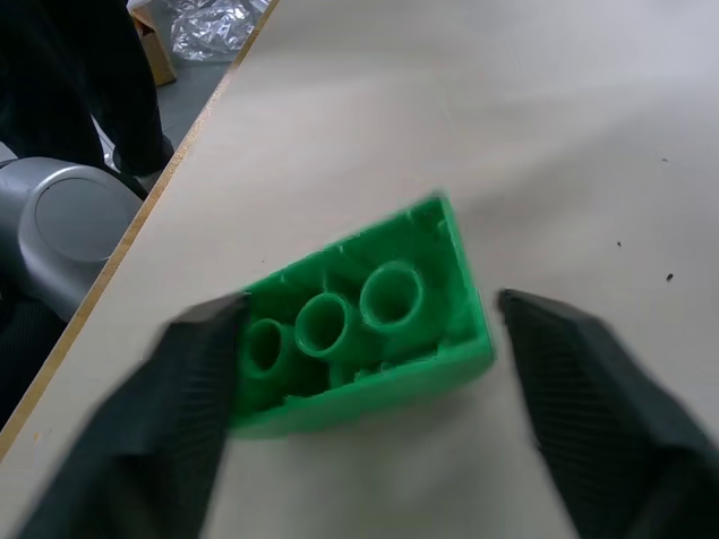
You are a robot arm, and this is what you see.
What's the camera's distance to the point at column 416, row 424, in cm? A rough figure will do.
around 10 cm
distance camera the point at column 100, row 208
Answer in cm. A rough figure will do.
around 30 cm
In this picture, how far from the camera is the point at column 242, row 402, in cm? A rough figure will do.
around 9 cm
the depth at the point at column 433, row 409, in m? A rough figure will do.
around 0.10 m
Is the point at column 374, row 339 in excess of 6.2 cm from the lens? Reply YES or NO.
YES
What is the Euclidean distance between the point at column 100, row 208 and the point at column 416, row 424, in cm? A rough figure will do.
around 28 cm
